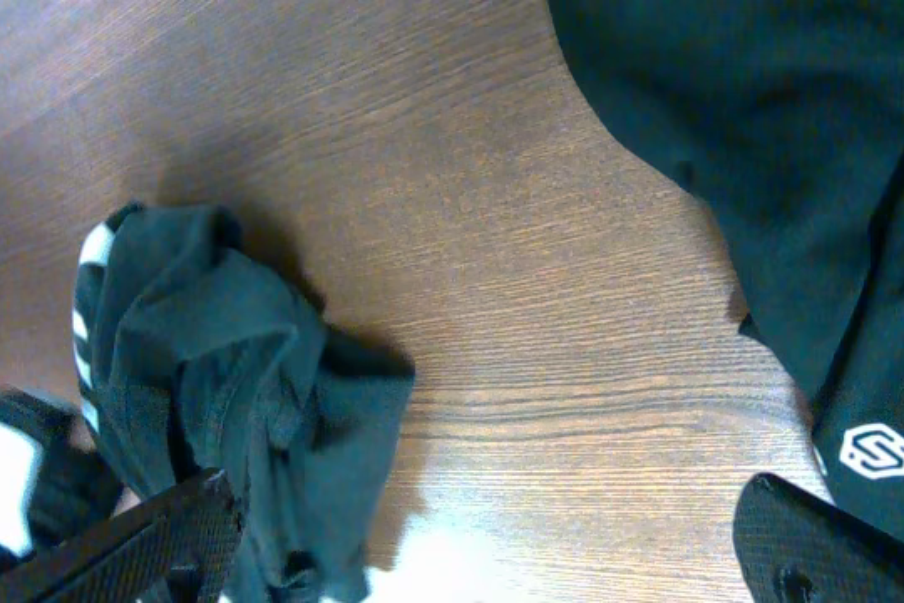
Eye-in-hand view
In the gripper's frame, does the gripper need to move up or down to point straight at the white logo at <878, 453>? Down.
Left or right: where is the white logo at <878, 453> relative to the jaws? Right.
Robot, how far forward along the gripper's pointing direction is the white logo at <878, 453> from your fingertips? 3.3 in.
